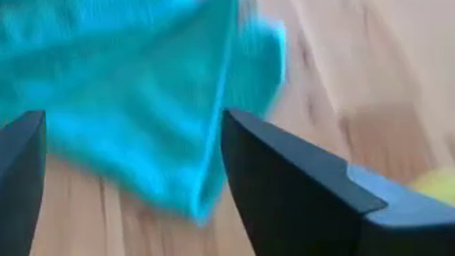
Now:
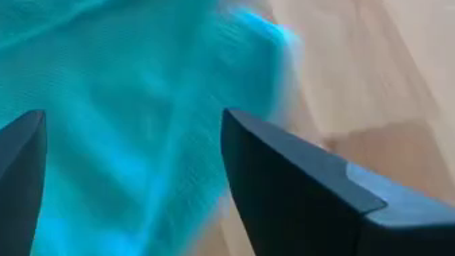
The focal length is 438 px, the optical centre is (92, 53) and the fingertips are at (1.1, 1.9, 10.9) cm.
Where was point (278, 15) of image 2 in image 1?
[303, 22]
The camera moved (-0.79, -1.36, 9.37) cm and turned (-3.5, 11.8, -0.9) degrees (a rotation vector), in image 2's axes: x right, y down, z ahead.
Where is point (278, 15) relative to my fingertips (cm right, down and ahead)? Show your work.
Same point in image 1: (303, 22)
Lens distortion: small
With the camera's turn undone = (303, 22) rotated by (3.5, -11.8, 0.9) degrees = (202, 1)
Shift in x = 202 - 278 = -76 px
Pixels from centre = 202 - 92 = 110 px
Depth = (focal length × move right - pixels from centre × move ahead) / shift = (438 × (-0.79) - 110 × 9.37) / (-76) = (-346.02 - 1030.7) / (-76) = -1376.72 / (-76) = 18.1 cm
Right of the camera = (x - centre x) × depth / focal length = (278 - 92) × 18.1 / 438 = 7.7 cm
Down from the camera = (y - centre y) × depth / focal length = (15 - 53) × 18.1 / 438 = -1.6 cm
Offset = (right, down, depth) - fingertips = (7.7, -1.6, 18.1) - (1.1, 1.9, 10.9) = (6.6, -3.5, 7.2) cm
Between the fingers? no
